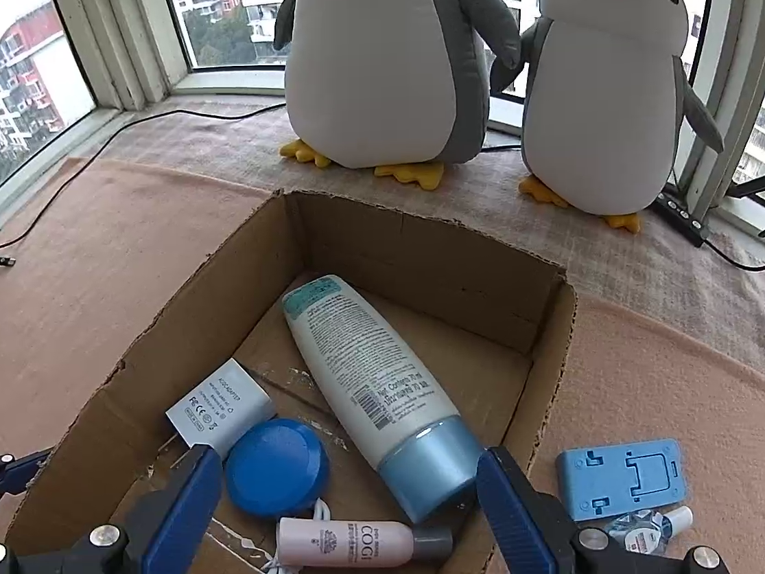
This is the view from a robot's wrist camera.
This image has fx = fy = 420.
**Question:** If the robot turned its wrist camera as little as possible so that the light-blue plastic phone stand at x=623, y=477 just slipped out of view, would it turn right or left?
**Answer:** left

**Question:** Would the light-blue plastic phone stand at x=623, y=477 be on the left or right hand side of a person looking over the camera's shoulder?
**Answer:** right

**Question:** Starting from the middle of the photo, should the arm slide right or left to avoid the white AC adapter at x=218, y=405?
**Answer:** right

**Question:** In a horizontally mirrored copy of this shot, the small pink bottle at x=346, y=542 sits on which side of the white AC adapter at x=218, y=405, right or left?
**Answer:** left

